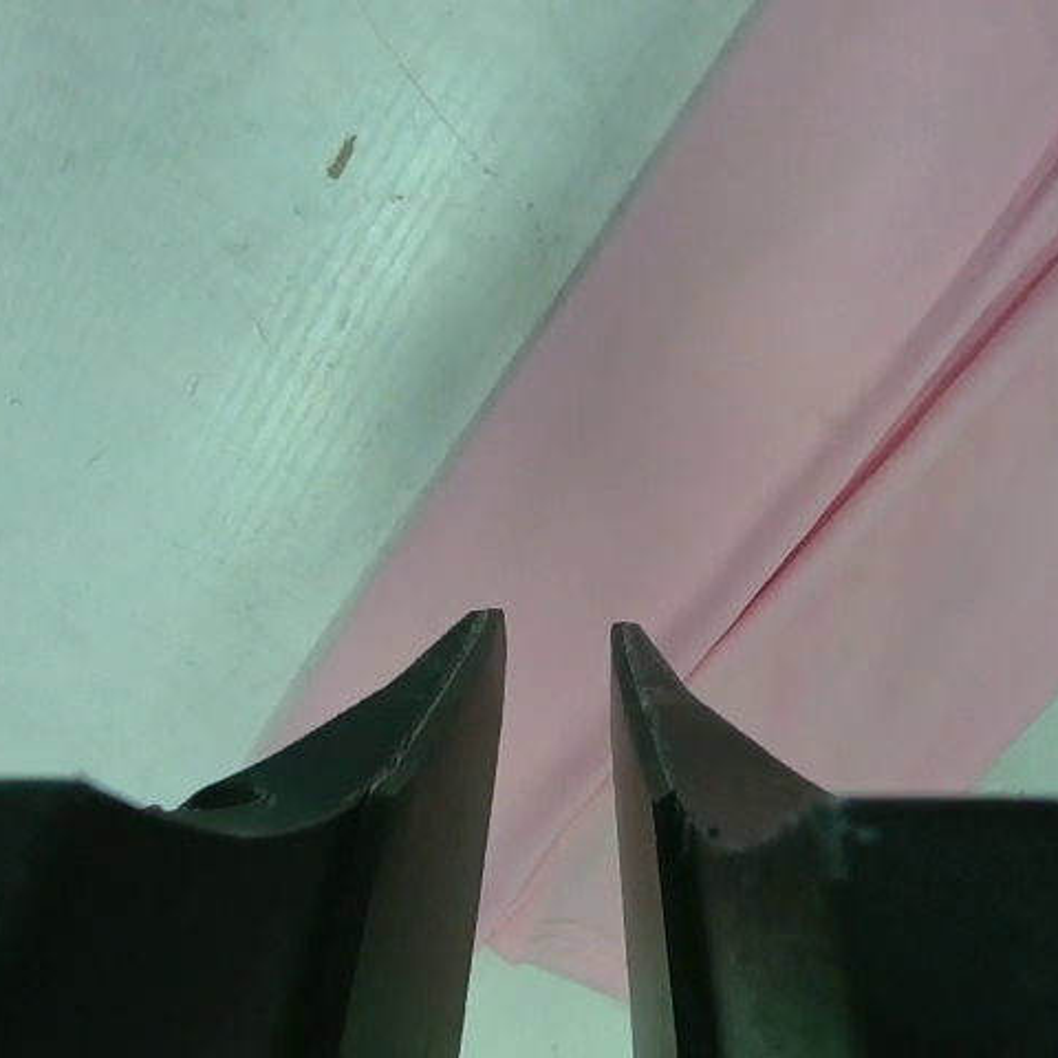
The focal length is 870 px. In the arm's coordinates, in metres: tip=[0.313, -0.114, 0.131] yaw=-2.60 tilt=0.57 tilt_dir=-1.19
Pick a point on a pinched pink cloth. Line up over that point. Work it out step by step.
Pinched pink cloth: at (918, 364)
Where the gripper would land: (530, 470)
Gap right in the picture: about 0.120 m
Gap up in the picture: about 0.031 m
Picture right, in the arm's axes = (cos(yaw), sin(yaw)) = (cos(-2.60), sin(-2.60)) = (-0.857, -0.516)
Picture up, in the arm's axes = (-sin(yaw), cos(yaw)) = (0.516, -0.857)
Move = gap right * picture right + gap up * picture up = 0.120 * (-0.857, -0.516) + 0.031 * (0.516, -0.857) = (-0.087, -0.088) m
New position = tip + move = (0.313, -0.114) + (-0.087, -0.088) = (0.226, -0.202) m
Distance to move = sqrt((-0.087)^2 + (-0.088)^2) = 0.124 m
Lined up before the move (within 0.02 m)? 0.124 >= 0.02, so no
